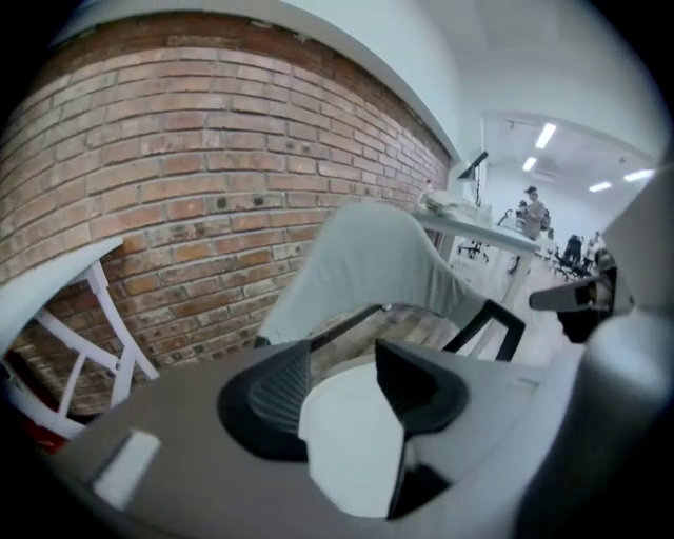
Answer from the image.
- distance camera the backrest located at (369, 264)
Measure in mm.
= 400
- Please tell me the depth of the spot at pixel (284, 228) as seen from the camera. Measure in mm.
= 534
- Say the depth of the spot at pixel (483, 306). Measure in mm.
= 298
- So how far away from us is the spot at pixel (311, 303) in this picture (mm)?
= 312
- how far behind the spot at pixel (218, 239), depth-wise, is the spot at pixel (367, 191) (mm)?
= 343
- Estimate, in the real 3D scene, the distance from the spot at pixel (272, 204) to the spot at pixel (218, 239). Measure in mm.
= 199
